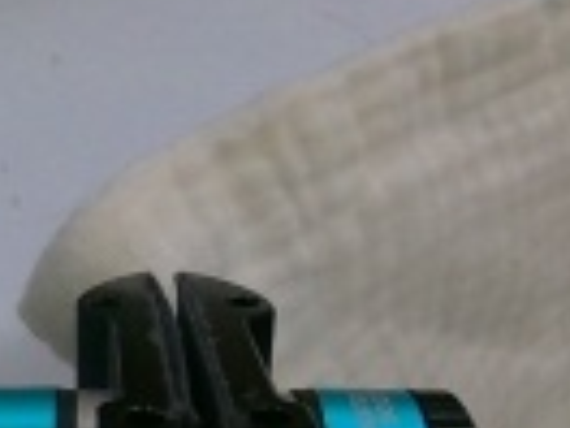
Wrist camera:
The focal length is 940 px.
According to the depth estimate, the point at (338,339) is 7.0 inches from the camera.
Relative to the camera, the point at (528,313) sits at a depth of 8.4 inches.
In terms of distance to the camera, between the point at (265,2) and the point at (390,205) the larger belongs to the point at (265,2).
